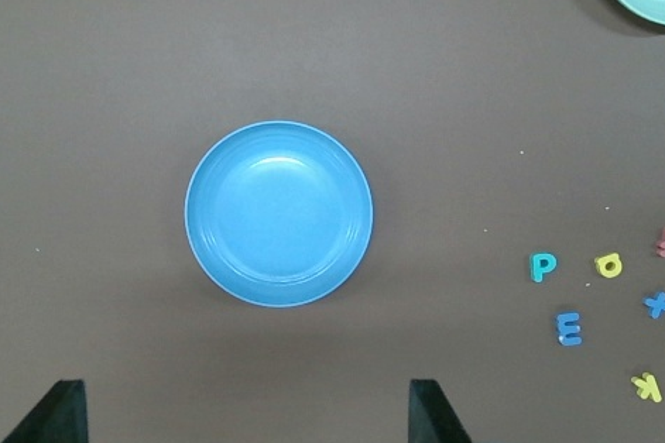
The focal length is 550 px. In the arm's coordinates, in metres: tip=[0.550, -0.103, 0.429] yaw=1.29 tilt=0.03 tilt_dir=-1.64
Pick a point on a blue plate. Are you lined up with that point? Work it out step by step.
Blue plate: pixel (277, 199)
Spot straight below the gripper: (285, 206)
Gap right in the picture ≈ -0.008 m
Gap up in the picture ≈ 0.007 m
Picture right, in the arm's axes = (cos(yaw), sin(yaw)) = (cos(1.29), sin(1.29)) = (0.277, 0.961)
Picture up, in the arm's axes = (-sin(yaw), cos(yaw)) = (-0.961, 0.277)
Move = gap right × picture right + gap up × picture up = -0.008 × (0.277, 0.961) + 0.007 × (-0.961, 0.277) = (-0.009, -0.006) m
Goal = tip + move = (0.550, -0.103) + (-0.009, -0.006) = (0.541, -0.109) m
Distance to move = √((-0.009)² + (-0.006)²) = 0.011 m
Lined up (within 0.02 m)? 0.011 < 0.02, so yes
